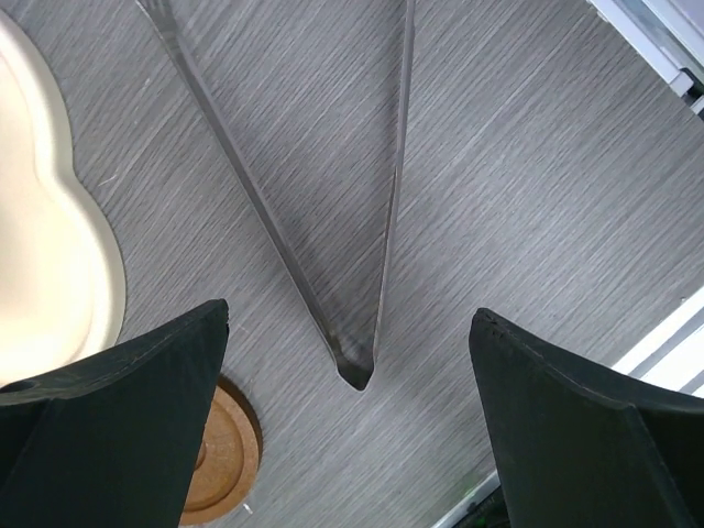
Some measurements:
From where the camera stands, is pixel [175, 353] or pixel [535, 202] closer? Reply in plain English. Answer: I'd say pixel [175, 353].
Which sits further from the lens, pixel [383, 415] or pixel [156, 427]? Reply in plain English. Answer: Farther: pixel [383, 415]
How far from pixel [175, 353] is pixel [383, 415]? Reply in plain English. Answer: Close to 0.183 metres.
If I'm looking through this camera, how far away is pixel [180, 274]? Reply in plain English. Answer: It's 0.252 metres away.
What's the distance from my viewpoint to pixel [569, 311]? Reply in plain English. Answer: Depth: 0.247 metres.
